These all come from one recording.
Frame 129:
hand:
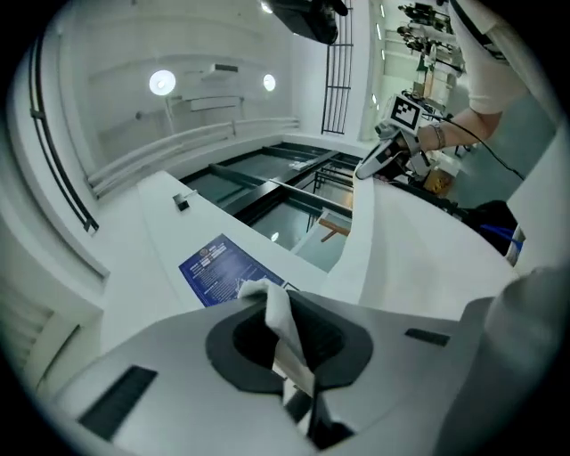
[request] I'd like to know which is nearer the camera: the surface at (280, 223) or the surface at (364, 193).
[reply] The surface at (364, 193)
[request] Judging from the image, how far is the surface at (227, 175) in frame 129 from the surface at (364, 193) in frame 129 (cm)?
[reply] Approximately 264 cm
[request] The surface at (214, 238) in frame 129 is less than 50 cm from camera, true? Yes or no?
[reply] No
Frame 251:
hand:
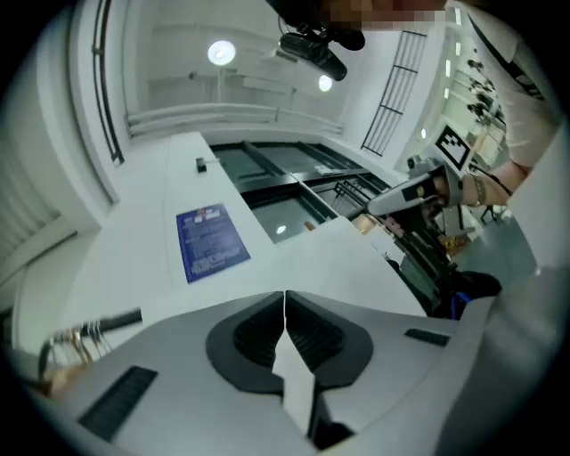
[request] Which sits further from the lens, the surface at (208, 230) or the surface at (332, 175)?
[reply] The surface at (332, 175)
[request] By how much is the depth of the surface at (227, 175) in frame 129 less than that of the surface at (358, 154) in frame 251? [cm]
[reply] 108 cm
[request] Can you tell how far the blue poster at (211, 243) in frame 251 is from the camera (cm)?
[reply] Approximately 63 cm
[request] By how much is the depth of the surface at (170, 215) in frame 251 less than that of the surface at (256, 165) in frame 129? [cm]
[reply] 226 cm
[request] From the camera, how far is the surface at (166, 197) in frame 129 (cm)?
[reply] Approximately 111 cm
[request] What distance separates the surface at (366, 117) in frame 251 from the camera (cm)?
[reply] Approximately 364 cm
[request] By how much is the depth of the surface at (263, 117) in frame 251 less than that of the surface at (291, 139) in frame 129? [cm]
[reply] 127 cm
